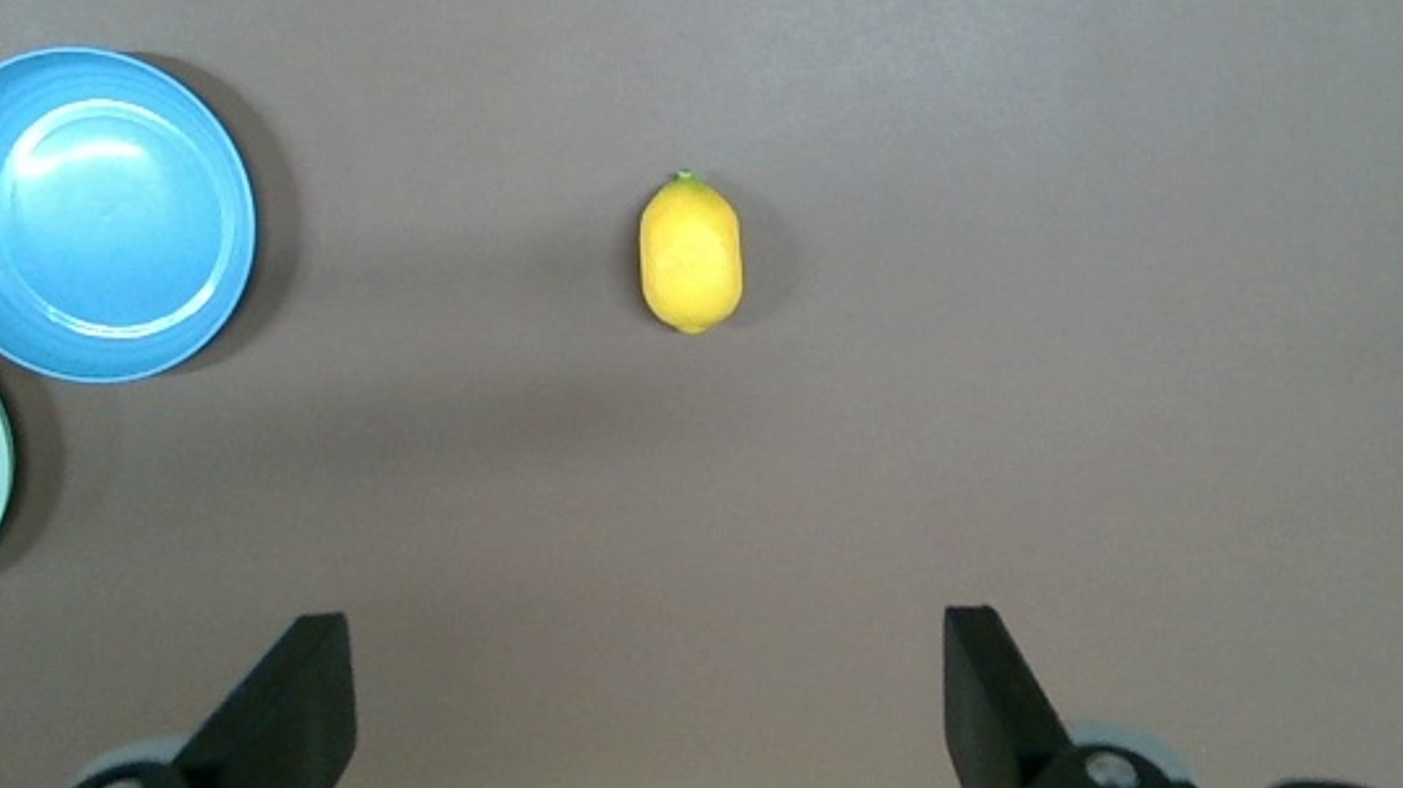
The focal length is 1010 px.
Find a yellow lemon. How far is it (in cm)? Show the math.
Pixel: (691, 227)
Edge pixels: (691, 172), (691, 331)
Span in pixels = 331 - 172 = 159 px
Real span ~ 9.1 cm
Depth = focal length * real span / span in pixels = 1010 * 9.1 / 159 = 57.8 cm
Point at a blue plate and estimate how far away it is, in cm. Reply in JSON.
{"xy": [81, 198], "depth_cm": 59.7}
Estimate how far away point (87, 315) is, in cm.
60.6
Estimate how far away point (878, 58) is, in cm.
59.4
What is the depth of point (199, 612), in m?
0.646
